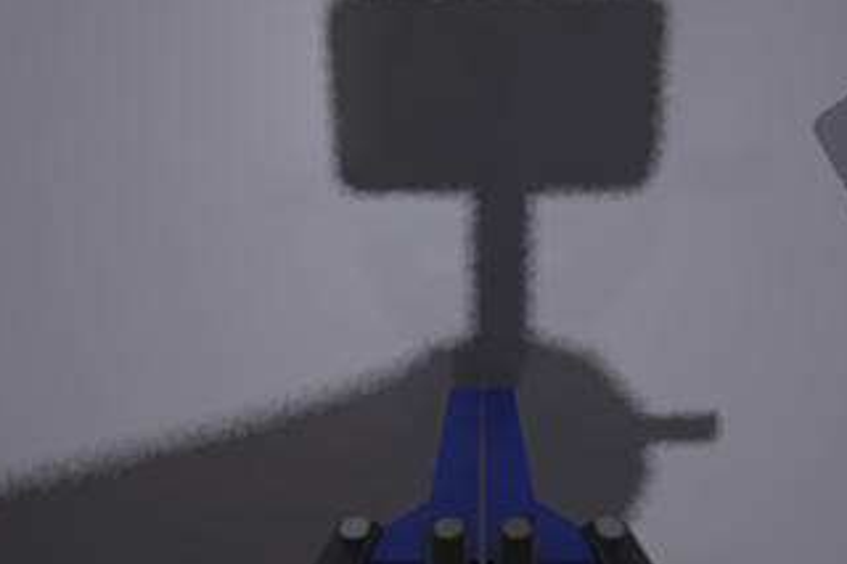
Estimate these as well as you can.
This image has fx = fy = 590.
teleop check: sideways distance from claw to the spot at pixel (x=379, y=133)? 23 millimetres left
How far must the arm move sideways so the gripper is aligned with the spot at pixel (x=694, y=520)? 60 millimetres right
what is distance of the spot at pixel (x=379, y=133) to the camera 135 millimetres
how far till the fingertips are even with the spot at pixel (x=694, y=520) 11 millimetres
